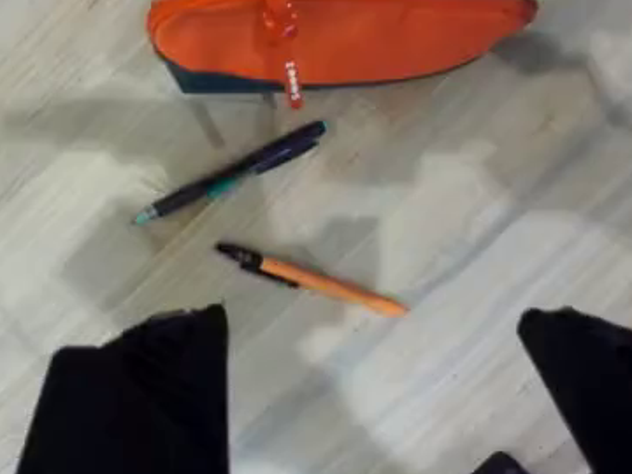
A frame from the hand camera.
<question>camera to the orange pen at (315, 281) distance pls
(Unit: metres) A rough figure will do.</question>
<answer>0.45 m.</answer>
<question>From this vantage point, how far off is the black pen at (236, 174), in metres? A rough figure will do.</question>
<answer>0.43 m.</answer>
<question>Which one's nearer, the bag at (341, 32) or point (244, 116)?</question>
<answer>The bag at (341, 32).</answer>
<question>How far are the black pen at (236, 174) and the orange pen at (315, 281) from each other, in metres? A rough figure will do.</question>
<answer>0.09 m.</answer>
